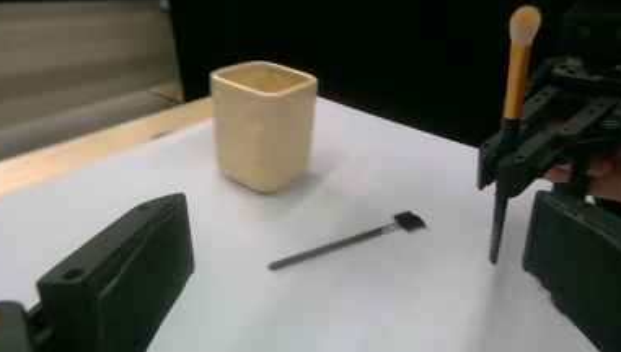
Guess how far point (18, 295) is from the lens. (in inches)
9.6 in.

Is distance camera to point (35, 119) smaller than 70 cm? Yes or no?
No

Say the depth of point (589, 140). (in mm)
I'd say 180 mm.

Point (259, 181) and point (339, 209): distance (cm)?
Estimated: 8.5 cm.

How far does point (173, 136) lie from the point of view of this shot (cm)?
Estimated at 45.4 cm.

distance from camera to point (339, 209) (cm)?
36.0 cm from the camera.

